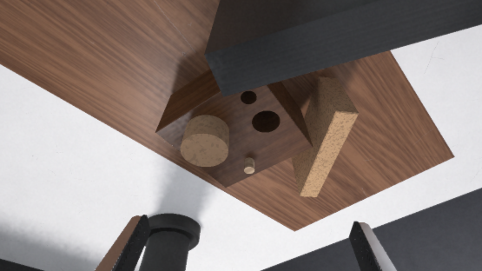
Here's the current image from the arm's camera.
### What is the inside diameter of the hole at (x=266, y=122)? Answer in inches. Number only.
1

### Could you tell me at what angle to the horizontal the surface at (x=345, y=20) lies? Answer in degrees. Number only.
0

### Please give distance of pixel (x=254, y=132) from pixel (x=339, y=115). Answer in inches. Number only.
3

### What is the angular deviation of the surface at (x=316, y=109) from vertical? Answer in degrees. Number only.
0

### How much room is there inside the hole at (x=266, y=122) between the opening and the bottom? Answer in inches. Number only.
1

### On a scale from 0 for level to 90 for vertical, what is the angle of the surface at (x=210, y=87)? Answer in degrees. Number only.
90

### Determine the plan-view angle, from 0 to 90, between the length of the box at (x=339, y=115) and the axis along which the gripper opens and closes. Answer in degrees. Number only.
83

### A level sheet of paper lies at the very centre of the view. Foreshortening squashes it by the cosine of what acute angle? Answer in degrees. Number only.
42

